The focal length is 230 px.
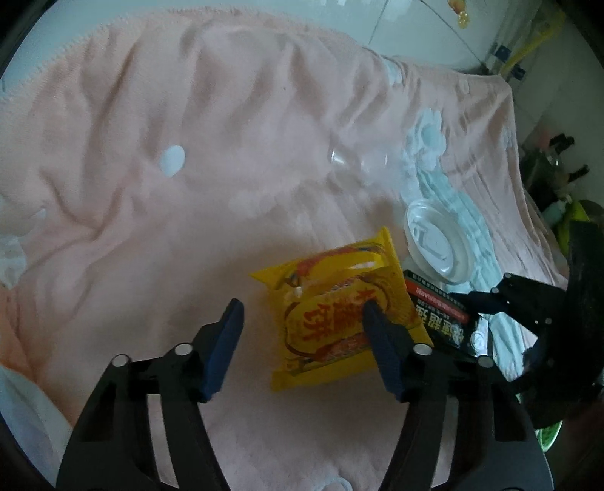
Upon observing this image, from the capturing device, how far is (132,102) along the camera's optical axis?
8.1 cm

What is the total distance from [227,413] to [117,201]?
14.8 centimetres

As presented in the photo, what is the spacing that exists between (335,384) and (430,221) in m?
0.189

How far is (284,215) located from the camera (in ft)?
0.585

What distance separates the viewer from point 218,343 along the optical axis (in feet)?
0.255

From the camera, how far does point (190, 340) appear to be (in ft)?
0.370

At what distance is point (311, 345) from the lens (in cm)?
10.6

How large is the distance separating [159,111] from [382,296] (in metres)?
0.162

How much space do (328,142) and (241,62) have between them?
0.116m

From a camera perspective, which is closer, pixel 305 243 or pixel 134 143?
pixel 134 143

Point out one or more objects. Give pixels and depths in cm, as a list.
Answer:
- yellow wrapper (332, 321): 10.7 cm
- pink blanket (158, 234): 13.9 cm

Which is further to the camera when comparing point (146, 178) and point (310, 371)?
point (146, 178)

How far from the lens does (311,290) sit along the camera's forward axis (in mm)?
112

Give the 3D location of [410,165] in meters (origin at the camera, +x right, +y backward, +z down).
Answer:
(0.141, -0.274, -0.104)

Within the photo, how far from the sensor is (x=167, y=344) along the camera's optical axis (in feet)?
0.352

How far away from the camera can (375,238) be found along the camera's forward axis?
0.140m

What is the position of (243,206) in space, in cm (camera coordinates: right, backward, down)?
(-4.6, -17.2, -2.9)

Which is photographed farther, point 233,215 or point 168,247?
point 233,215
